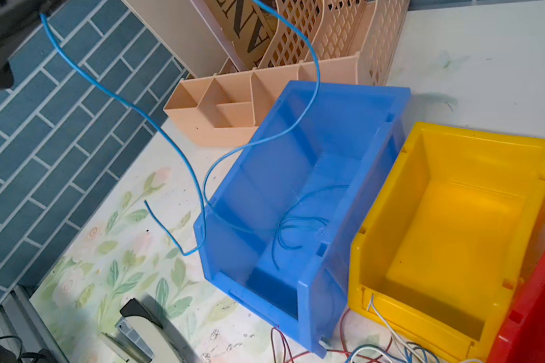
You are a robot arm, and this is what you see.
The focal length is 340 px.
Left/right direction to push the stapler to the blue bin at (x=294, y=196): right.
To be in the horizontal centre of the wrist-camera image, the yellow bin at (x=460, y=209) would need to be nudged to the left.
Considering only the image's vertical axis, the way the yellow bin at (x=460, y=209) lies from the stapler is up.
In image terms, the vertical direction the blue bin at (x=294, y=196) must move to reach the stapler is down.
